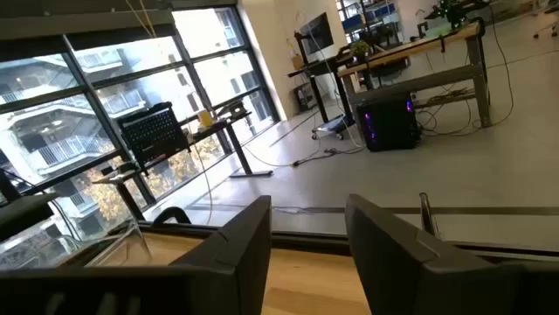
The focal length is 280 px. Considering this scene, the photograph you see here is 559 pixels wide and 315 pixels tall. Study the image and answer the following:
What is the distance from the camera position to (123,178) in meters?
2.32

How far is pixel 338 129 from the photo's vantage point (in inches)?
155.22

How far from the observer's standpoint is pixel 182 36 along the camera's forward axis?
4.54 metres

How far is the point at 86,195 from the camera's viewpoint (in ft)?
11.08

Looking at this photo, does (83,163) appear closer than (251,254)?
No

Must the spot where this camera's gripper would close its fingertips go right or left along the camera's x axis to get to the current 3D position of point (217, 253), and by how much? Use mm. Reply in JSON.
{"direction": "left", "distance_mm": 25}

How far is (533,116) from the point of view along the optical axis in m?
2.41

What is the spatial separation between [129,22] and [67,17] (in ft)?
2.28

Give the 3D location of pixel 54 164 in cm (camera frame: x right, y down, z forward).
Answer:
(-265.2, 6.6, 323.7)

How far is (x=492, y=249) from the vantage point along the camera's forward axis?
29.9 cm

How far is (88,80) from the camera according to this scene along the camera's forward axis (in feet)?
11.43

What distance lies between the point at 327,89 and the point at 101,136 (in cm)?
359.5

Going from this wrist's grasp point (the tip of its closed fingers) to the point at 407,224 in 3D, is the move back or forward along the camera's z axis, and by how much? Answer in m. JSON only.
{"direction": "back", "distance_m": 0.031}

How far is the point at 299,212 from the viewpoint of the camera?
93.21 inches

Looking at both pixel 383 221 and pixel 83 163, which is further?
pixel 83 163

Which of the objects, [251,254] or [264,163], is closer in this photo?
[251,254]

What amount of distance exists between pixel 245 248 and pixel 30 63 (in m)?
4.27

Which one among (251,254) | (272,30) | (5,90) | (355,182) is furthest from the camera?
(272,30)

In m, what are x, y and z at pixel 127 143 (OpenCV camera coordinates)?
(-1.220, -0.112, 2.189)

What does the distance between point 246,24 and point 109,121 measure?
3.06m

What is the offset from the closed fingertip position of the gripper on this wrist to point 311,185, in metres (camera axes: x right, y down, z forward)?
(0.257, 0.242, 2.664)

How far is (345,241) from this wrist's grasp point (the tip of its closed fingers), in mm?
304

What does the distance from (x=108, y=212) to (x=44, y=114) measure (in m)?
1.33

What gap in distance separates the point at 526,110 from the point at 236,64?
432.9 centimetres

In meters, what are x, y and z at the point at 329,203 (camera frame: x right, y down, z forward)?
(0.376, 0.369, 2.330)

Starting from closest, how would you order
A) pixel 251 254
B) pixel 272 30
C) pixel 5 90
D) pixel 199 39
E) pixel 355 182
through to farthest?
1. pixel 251 254
2. pixel 355 182
3. pixel 5 90
4. pixel 199 39
5. pixel 272 30

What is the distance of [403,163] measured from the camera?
2.52 meters
